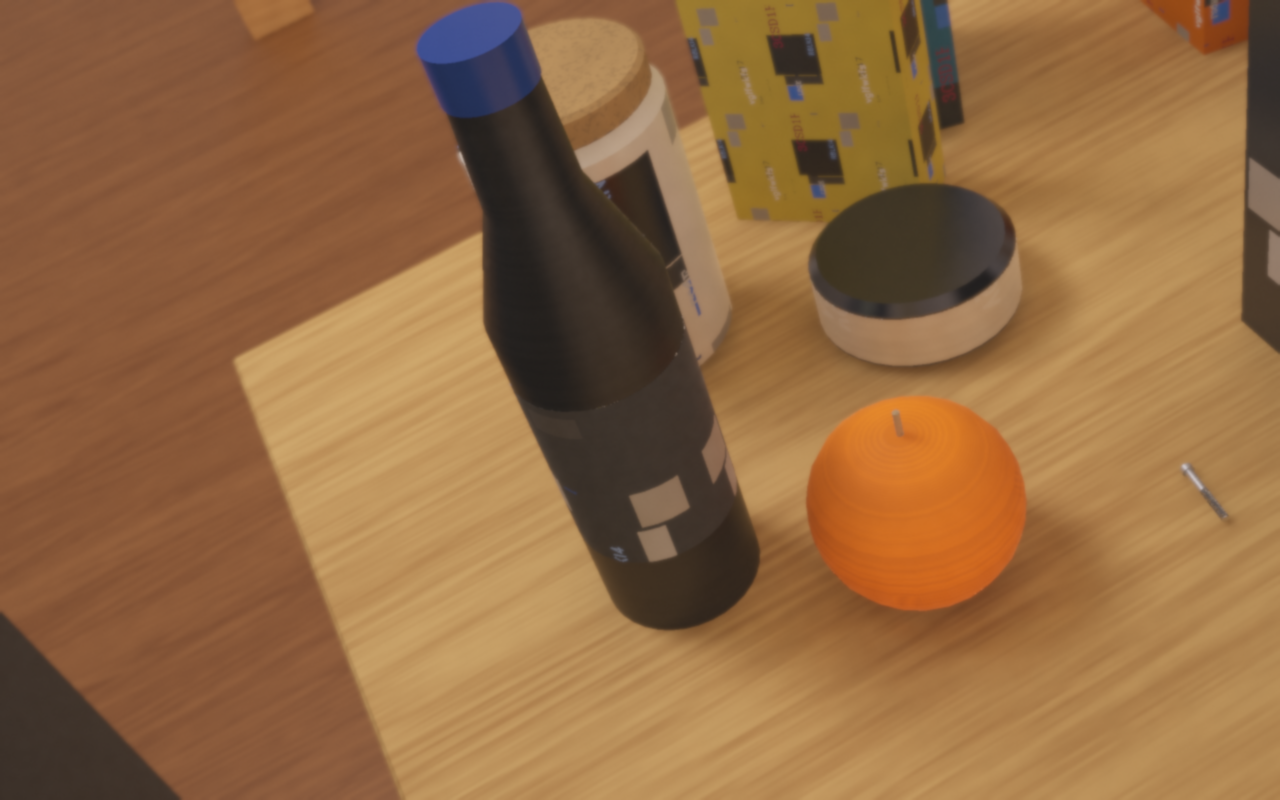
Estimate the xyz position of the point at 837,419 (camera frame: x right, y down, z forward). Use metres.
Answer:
(0.079, 0.008, 0.558)

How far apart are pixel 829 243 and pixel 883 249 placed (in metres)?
0.024

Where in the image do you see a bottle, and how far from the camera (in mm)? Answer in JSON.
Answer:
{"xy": [591, 338], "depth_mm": 411}

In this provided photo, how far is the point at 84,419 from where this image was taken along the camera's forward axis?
1.813 meters

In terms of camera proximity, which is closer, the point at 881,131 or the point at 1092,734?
the point at 1092,734

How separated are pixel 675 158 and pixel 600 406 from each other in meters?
0.155

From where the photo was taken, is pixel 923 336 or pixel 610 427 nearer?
pixel 610 427

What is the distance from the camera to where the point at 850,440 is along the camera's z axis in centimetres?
45.8

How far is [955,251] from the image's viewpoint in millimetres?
557

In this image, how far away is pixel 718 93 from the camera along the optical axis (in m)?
0.618

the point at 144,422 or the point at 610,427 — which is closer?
the point at 610,427

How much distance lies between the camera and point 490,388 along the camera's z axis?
631 millimetres

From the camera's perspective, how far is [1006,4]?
74.1 centimetres

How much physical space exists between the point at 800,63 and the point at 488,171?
9.63 inches

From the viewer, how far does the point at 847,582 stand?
46.5 cm

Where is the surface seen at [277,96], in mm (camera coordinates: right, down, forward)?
(-608, -509, 2328)

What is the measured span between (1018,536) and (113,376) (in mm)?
1639

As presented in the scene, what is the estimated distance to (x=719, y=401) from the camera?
1.916 feet
